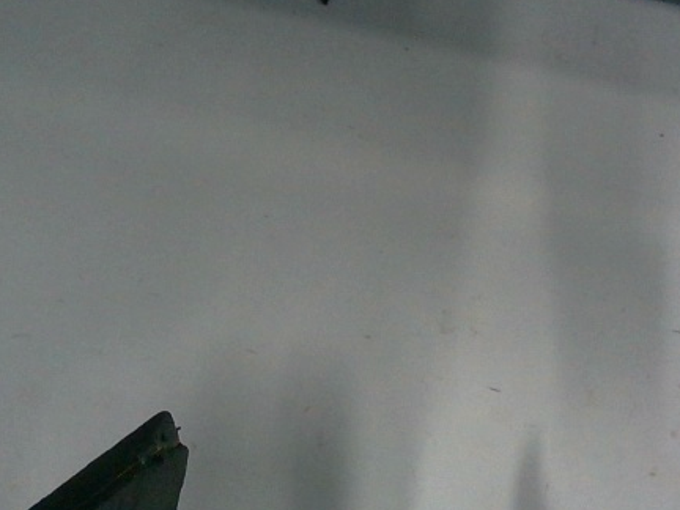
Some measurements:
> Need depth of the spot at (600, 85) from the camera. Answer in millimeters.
189mm
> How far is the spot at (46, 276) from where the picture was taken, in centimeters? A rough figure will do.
16cm
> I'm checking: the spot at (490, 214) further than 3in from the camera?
Yes
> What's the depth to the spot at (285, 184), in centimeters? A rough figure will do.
17cm
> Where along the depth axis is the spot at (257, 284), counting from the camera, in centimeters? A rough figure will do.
16cm
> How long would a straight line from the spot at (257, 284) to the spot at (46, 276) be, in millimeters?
51mm
